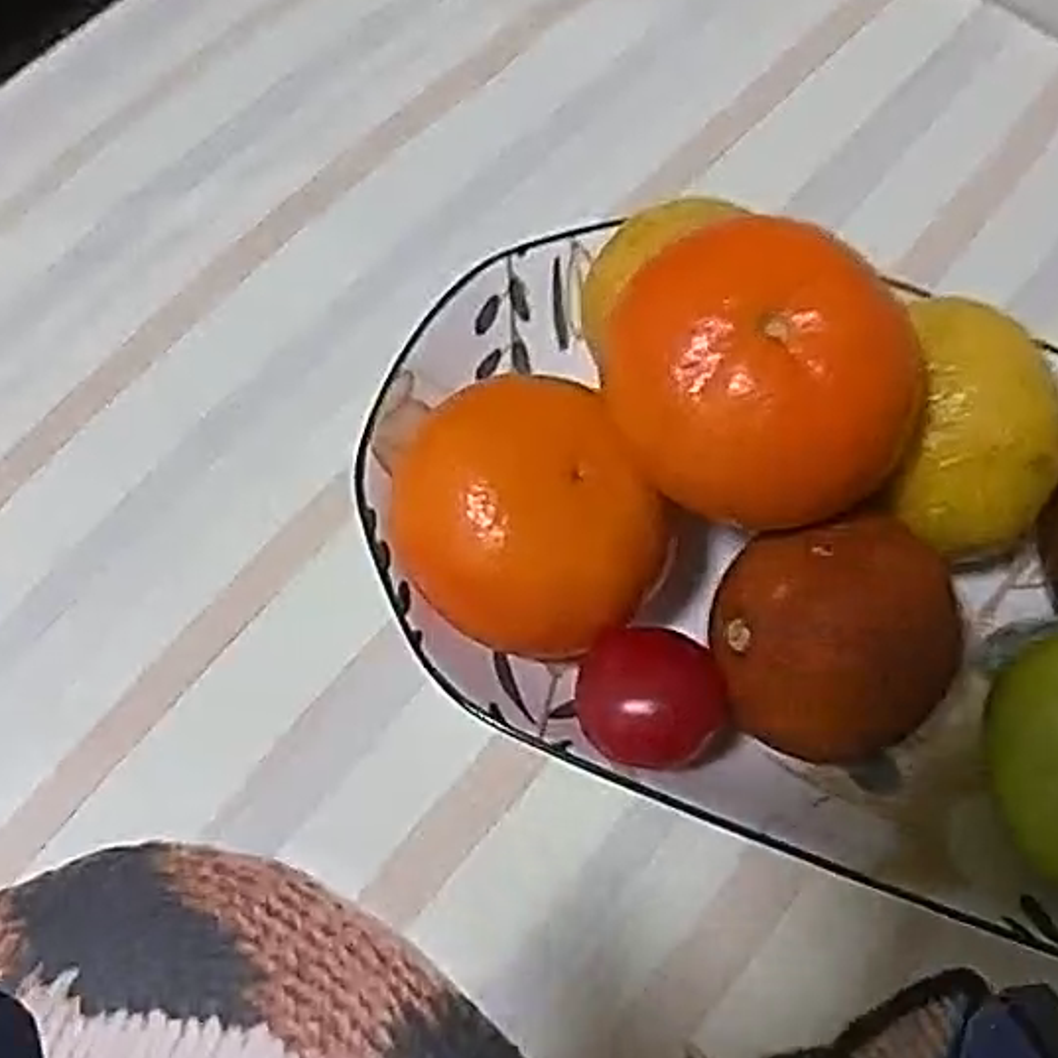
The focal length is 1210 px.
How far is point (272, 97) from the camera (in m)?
0.38
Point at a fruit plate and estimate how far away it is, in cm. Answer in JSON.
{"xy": [907, 820], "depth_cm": 26.5}
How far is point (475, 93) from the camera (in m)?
0.38
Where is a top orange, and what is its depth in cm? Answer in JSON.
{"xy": [765, 365], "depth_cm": 21.8}
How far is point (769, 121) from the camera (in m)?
0.37
